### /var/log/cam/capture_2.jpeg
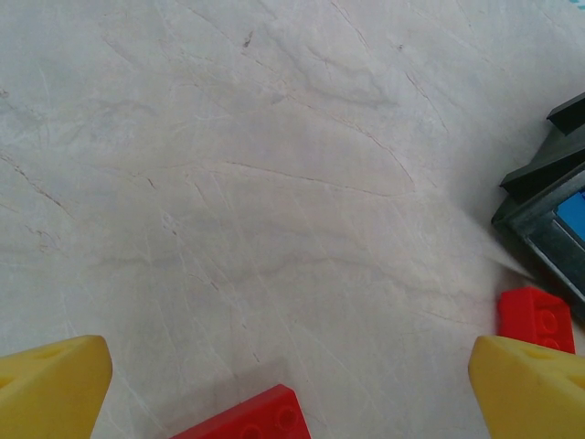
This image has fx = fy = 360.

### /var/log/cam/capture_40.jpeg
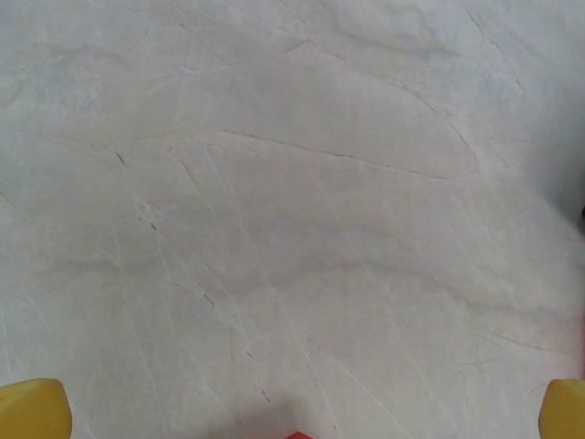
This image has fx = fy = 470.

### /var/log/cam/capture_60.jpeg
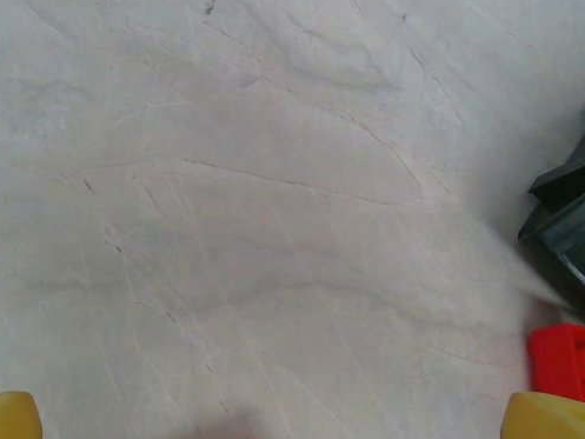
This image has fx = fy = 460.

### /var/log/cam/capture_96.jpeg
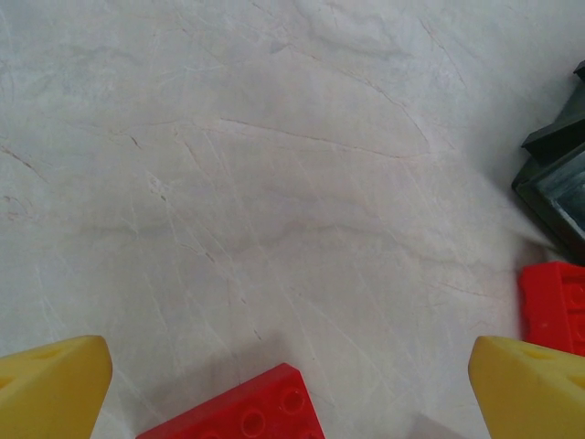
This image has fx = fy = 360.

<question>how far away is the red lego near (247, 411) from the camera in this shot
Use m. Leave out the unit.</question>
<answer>0.126</answer>
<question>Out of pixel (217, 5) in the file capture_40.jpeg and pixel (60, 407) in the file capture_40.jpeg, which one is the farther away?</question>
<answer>pixel (217, 5) in the file capture_40.jpeg</answer>
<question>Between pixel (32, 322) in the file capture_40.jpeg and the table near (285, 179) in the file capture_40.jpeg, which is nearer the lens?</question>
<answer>pixel (32, 322) in the file capture_40.jpeg</answer>
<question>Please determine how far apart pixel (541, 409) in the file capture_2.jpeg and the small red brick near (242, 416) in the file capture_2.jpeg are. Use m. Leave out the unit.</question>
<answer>0.110</answer>
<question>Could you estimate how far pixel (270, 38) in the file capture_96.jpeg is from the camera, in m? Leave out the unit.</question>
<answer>0.187</answer>
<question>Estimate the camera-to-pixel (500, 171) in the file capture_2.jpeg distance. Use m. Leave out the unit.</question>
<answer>0.256</answer>
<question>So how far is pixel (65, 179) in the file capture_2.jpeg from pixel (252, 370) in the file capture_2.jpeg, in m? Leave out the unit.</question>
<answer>0.124</answer>
